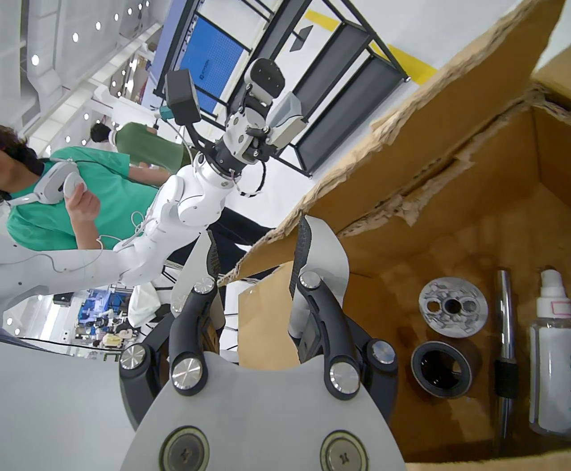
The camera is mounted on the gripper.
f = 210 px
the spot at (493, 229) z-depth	208 mm
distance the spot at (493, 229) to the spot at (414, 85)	1272 mm
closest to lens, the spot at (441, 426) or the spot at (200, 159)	the spot at (441, 426)
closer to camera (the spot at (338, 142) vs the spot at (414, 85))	the spot at (414, 85)
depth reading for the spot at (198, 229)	445 mm
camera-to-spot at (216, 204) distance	381 mm
